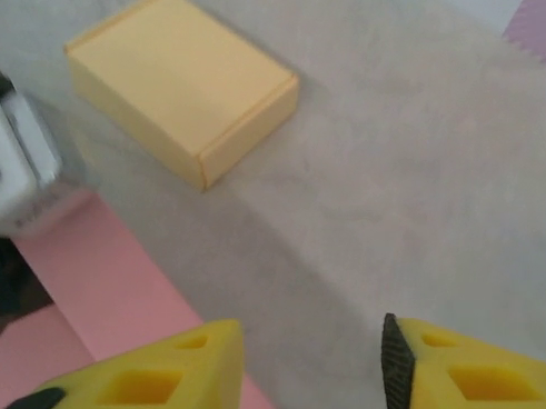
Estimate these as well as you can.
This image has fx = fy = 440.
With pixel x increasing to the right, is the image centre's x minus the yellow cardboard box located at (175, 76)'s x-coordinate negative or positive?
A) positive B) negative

A) positive

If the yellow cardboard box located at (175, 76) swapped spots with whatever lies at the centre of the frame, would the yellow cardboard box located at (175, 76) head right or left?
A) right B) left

A) right

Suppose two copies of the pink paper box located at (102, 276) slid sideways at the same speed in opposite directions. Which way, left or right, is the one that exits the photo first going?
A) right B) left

B) left

